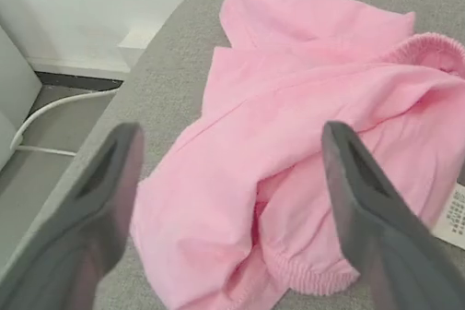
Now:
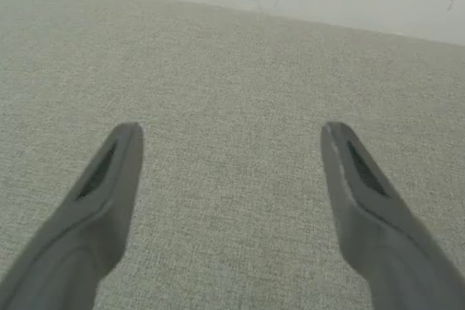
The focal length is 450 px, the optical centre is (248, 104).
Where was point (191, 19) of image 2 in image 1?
[455, 13]
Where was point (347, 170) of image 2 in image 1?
on the gripper
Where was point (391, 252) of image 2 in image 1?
on the gripper
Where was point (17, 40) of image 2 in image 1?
hidden
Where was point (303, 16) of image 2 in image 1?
out of view
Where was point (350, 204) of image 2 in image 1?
on the gripper
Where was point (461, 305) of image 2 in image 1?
on the gripper
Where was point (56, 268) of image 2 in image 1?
on the gripper
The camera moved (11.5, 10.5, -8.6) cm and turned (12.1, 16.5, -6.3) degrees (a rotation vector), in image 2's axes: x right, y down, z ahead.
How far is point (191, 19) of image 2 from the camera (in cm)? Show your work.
Match in image 1: (455, 13)
Lens distortion: small
Corrected for the turn = (455, 13) rotated by (-12.1, -16.5, 6.3) degrees = (314, 127)
Disparity in x = 314 − 191 = 123 px
Pixels from centre = 314 − 248 = 66 px
Depth = (focal length × move right − pixels from centre × move ahead) ÷ disparity = (450 × 11.5 − 66 × (-8.6)) ÷ 123 = (5175 − (-567.6)) ÷ 123 = 5742.6 ÷ 123 = 46.7 cm
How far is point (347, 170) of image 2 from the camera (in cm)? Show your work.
Match in image 1: it moves with the camera, so can't triangulate
Estimated depth ≈ 9.0 cm
